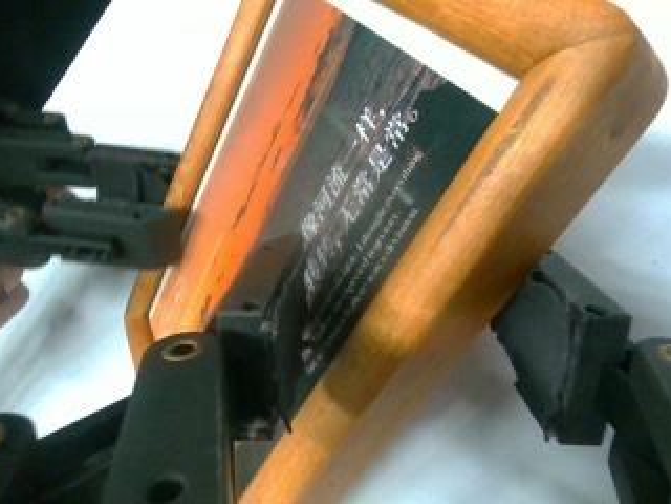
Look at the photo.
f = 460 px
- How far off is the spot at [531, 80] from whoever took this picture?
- ~0.065 metres.
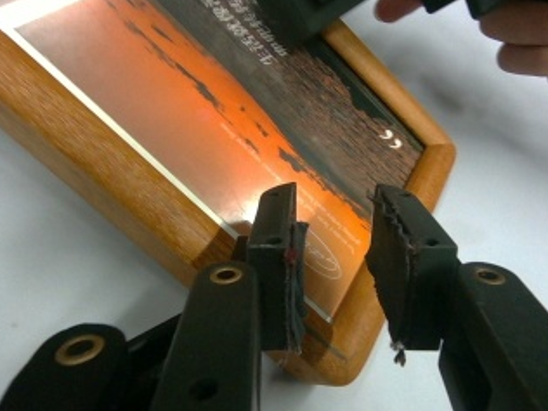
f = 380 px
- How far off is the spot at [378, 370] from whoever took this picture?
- ~0.125 metres.
